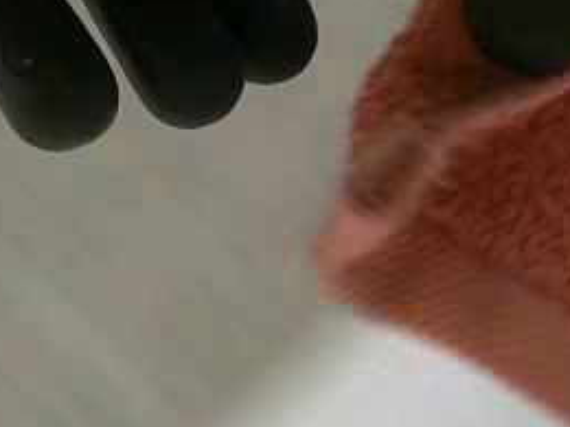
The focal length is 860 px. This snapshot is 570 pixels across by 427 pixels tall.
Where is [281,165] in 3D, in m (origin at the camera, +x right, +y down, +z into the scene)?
(-0.002, -0.034, 0.589)

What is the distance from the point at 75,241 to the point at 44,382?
0.10m

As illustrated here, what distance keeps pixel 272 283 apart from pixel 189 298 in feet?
0.19

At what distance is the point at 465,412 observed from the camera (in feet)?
1.46

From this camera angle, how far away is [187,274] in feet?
1.95

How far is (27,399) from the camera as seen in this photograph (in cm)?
59.3

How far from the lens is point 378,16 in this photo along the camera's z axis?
57.9 centimetres

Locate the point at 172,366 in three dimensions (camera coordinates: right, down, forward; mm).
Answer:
(-78, 105, 607)

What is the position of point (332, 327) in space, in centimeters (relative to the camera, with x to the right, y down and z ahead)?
(3.3, 8.0, 62.1)

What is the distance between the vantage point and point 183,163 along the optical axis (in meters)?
0.58

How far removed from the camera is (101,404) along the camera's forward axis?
0.60m

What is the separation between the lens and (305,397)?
587 mm

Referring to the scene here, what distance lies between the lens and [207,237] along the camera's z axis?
1.939 feet

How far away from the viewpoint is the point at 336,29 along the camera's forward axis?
1.887ft
